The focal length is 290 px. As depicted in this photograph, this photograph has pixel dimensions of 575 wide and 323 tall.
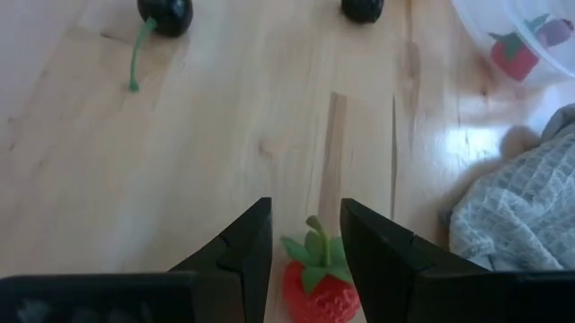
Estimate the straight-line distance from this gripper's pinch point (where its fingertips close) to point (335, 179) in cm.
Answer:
5.0

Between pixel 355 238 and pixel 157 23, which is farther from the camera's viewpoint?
pixel 157 23

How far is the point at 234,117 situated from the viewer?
5.78 inches

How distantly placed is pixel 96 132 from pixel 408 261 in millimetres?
128

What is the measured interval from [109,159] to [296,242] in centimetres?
8.9

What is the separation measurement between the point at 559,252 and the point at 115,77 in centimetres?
25.2

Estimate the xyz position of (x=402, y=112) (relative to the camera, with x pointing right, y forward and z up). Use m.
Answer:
(0.074, 0.186, 0.031)

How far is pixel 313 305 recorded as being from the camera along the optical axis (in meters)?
0.111

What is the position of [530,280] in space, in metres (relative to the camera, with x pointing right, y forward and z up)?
(0.030, 0.036, -0.015)

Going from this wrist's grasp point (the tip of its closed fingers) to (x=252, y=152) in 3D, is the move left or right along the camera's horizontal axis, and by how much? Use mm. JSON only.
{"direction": "left", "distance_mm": 27}

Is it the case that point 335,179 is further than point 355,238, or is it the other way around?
point 335,179

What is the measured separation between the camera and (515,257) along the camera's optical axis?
0.522ft

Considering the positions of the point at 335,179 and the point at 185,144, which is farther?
the point at 335,179

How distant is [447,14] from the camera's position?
0.234 metres

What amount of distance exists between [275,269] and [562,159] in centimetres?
18.0

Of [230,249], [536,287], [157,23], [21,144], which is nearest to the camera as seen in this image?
[536,287]

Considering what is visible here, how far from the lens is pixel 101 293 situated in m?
0.035

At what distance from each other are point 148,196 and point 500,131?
23.9 cm

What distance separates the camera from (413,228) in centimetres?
16.3

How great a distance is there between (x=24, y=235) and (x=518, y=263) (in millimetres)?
234

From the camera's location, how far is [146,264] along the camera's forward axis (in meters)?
0.116

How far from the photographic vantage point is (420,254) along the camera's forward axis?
0.066m

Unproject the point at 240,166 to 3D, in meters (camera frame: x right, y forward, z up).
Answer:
(-0.022, 0.141, -0.003)

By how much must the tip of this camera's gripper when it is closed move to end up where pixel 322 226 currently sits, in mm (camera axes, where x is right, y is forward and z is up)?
(7, 34, -14)

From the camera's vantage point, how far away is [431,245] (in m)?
0.070

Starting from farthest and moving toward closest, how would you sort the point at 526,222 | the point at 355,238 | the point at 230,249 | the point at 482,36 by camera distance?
the point at 482,36 → the point at 526,222 → the point at 355,238 → the point at 230,249

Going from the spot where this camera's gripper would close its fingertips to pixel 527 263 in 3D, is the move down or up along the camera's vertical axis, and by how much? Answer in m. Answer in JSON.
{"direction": "down", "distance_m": 0.038}
